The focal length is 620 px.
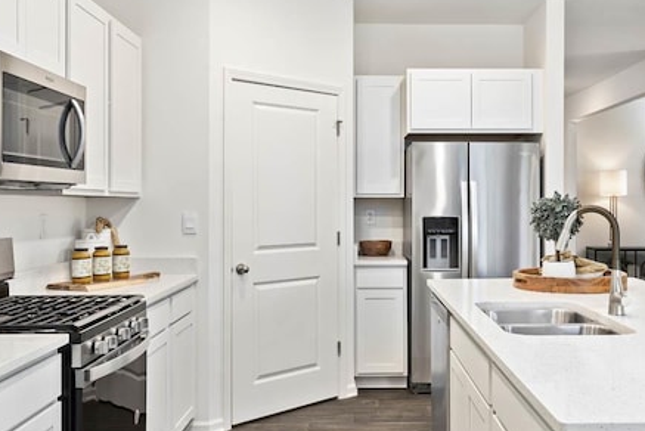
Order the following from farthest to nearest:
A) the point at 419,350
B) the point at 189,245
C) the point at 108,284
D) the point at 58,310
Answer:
the point at 419,350 → the point at 189,245 → the point at 108,284 → the point at 58,310

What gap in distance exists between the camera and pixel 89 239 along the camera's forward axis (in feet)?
10.7

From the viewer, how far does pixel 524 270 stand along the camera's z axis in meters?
2.86

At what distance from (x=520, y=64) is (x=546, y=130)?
86 centimetres

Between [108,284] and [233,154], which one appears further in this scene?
[233,154]

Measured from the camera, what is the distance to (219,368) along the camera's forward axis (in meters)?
3.61

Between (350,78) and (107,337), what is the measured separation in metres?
2.61

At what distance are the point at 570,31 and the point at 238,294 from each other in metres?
3.48

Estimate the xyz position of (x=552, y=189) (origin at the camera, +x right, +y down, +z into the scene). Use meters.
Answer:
(1.58, -0.18, 4.13)

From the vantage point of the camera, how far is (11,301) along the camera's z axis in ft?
8.21

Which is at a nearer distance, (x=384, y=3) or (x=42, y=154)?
(x=42, y=154)

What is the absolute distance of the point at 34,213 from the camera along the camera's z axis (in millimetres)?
3031

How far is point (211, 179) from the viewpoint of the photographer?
3572 mm

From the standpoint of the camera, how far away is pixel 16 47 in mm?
2268

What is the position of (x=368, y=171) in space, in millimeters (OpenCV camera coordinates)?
(339, -319, 4524)

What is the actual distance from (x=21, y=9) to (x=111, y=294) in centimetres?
121

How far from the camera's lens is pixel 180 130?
357 cm

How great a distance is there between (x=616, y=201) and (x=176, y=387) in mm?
6897

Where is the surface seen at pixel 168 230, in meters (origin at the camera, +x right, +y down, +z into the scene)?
(-0.85, 0.09, 3.58)

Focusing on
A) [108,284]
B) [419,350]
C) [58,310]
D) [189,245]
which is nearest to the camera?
[58,310]

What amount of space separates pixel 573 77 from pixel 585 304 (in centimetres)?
531

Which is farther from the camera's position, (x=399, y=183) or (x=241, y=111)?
(x=399, y=183)

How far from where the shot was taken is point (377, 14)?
459cm
